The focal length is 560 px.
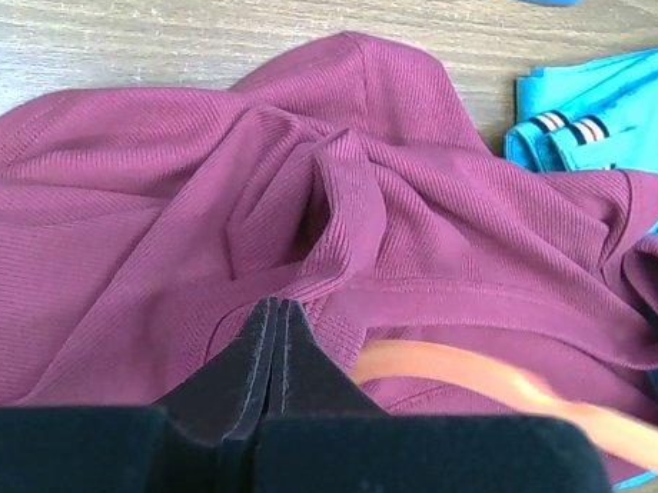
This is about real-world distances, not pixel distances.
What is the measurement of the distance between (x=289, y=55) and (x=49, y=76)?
0.097 metres

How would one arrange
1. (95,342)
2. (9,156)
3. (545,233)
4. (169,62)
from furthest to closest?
(545,233), (169,62), (9,156), (95,342)

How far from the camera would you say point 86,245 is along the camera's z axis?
0.178 metres

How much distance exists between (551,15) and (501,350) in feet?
0.596

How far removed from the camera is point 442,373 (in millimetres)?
201

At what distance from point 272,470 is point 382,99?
0.224m

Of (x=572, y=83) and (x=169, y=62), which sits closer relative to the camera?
(x=169, y=62)

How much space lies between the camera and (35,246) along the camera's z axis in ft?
0.564

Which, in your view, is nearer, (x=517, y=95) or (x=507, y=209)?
(x=507, y=209)

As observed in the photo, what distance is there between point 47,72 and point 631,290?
0.914 feet

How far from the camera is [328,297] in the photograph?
17.9 centimetres

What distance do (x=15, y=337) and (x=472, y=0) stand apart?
25.3cm

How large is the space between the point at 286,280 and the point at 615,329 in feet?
0.583

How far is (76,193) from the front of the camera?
0.184 meters

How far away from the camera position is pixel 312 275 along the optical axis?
0.572 ft

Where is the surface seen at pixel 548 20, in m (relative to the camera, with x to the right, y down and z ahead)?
(0.117, -0.121, 0.302)

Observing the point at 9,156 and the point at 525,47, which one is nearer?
the point at 9,156

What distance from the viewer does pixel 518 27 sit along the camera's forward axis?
0.294m

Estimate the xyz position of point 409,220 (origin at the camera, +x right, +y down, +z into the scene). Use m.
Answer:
(0.031, -0.010, 0.219)

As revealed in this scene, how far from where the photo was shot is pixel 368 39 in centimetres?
24.0

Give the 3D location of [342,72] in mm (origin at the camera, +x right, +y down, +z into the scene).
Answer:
(5, -72, 231)

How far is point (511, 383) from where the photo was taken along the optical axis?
0.640ft

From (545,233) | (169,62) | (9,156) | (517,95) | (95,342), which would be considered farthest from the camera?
(517,95)
